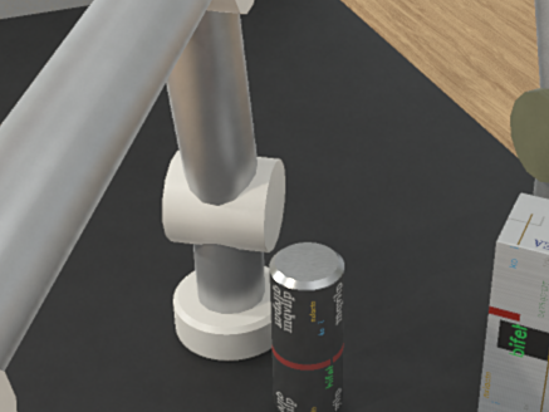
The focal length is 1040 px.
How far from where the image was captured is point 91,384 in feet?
2.727

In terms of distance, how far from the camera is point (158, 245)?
0.980 m

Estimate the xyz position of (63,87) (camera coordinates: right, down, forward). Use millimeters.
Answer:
(-97, -55, 484)

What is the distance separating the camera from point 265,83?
1243 mm

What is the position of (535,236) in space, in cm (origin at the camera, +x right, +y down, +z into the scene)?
(16.4, 2.0, 64.4)

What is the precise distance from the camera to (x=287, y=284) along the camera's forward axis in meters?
0.718

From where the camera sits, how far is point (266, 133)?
3.757ft

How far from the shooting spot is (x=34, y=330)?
0.886m

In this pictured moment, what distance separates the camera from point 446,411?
793 mm

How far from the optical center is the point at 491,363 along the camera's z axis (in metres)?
0.696

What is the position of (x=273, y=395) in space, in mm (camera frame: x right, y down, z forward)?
(-1, 146, 815)

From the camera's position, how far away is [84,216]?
1.516 ft
